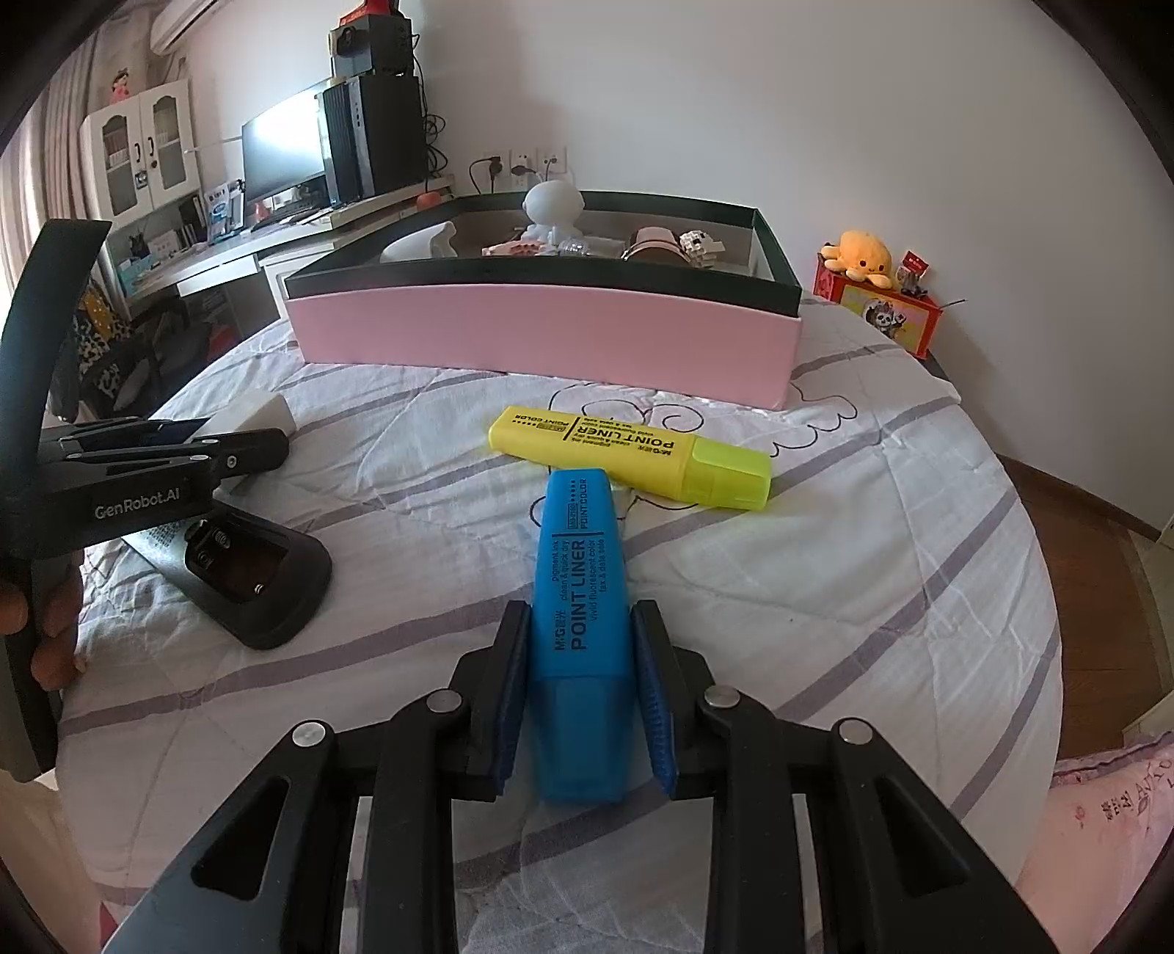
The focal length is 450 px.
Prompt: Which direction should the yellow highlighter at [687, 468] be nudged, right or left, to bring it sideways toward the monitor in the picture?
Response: Left

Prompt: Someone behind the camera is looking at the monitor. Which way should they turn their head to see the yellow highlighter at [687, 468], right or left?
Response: Right

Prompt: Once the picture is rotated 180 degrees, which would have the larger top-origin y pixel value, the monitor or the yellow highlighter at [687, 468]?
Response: The monitor

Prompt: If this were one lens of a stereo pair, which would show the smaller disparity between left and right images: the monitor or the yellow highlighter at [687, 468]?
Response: The monitor

